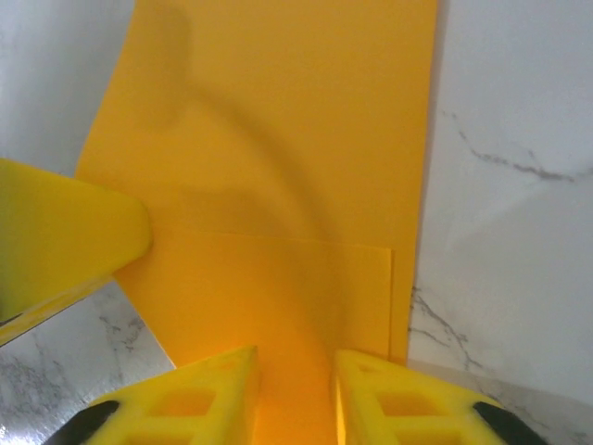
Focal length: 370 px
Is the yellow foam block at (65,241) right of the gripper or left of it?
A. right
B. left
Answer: B
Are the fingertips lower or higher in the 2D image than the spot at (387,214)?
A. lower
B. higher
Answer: A
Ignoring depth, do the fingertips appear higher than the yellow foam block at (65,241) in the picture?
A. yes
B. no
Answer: B
